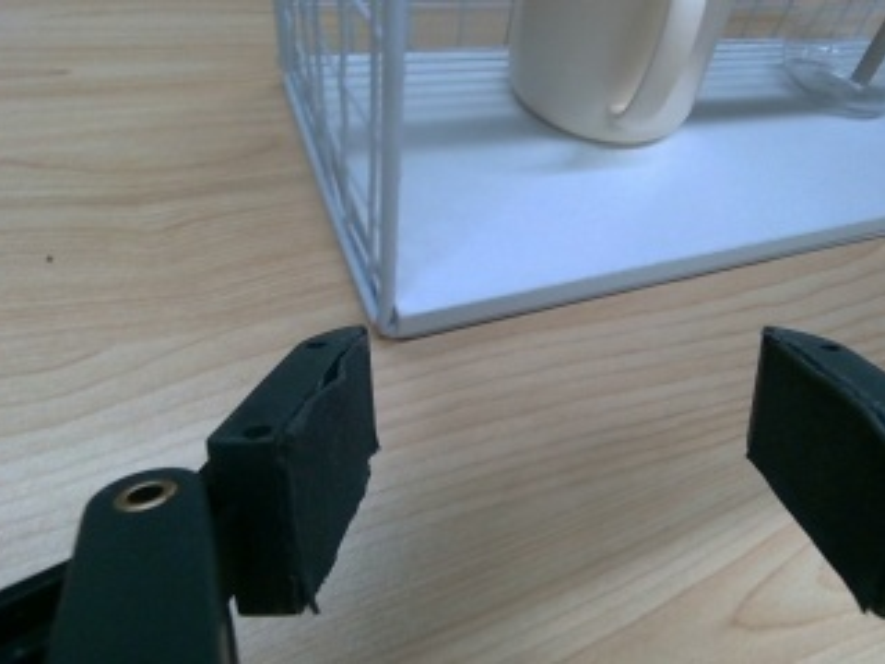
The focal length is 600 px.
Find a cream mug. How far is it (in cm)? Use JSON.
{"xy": [612, 56], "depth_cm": 21.6}
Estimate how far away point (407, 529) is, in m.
0.155
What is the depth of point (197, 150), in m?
0.229
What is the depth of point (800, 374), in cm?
8.6
